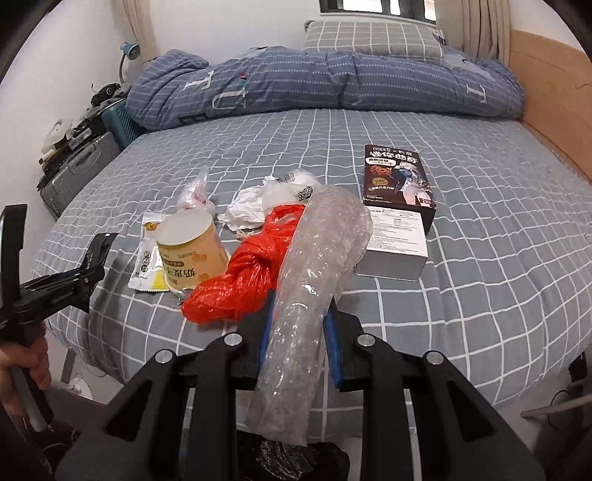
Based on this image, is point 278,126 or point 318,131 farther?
point 278,126

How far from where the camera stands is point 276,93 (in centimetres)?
66.2

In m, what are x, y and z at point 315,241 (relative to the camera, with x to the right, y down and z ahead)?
(0.007, 0.000, 0.116)

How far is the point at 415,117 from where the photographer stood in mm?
622

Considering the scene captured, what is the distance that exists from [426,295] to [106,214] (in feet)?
2.070

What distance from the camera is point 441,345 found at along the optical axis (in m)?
0.164

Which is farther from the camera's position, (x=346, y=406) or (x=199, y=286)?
(x=199, y=286)

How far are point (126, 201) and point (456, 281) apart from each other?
62.1 cm

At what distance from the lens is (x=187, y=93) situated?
0.705 meters

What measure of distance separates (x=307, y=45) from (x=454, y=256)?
0.976 meters

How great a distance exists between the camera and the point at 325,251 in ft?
0.367

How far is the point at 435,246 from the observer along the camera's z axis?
24.5 cm

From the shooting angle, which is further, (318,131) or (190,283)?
(318,131)

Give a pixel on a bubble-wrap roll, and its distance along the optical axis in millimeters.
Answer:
(314, 266), 108 millimeters

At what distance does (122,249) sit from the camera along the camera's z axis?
0.943 ft

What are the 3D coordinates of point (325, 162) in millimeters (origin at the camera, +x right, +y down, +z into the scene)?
(43, -145, 403)

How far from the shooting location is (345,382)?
6.1 cm

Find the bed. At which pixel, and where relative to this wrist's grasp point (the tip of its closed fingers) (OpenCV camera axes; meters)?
[481, 259], offset (0.226, -0.014, 0.093)

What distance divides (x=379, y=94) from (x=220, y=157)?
0.558 metres
